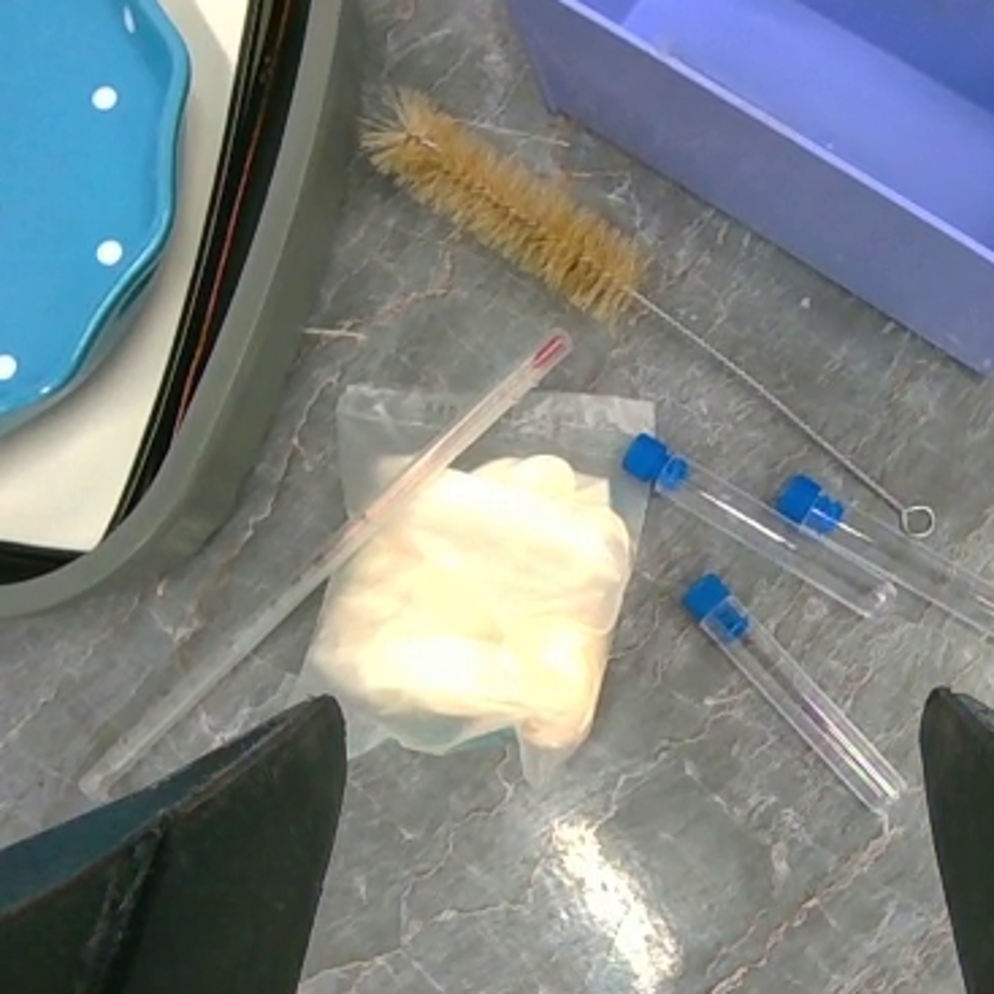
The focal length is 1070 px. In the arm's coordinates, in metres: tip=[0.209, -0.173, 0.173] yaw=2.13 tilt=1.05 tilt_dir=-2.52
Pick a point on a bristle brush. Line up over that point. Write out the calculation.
Bristle brush: pixel (507, 180)
Where the gripper would land: (703, 747)
Offset right in the image ≈ -0.054 m
Offset up in the image ≈ 0.167 m
Image right, in the arm's axes = (cos(yaw), sin(yaw)) = (cos(2.13), sin(2.13)) = (-0.531, 0.848)
Image up, in the arm's axes = (-sin(yaw), cos(yaw)) = (-0.848, -0.531)
Move = offset right × image right + offset up × image up = -0.054 × (-0.531, 0.848) + 0.167 × (-0.848, -0.531) = (-0.113, -0.134) m
Target = tip + move = (0.209, -0.173) + (-0.113, -0.134) = (0.096, -0.307) m
Length of the move = √((-0.113)² + (-0.134)²) = 0.175 m
Lined up before moving (within 0.02 m)? 0.175 ≥ 0.02, so no
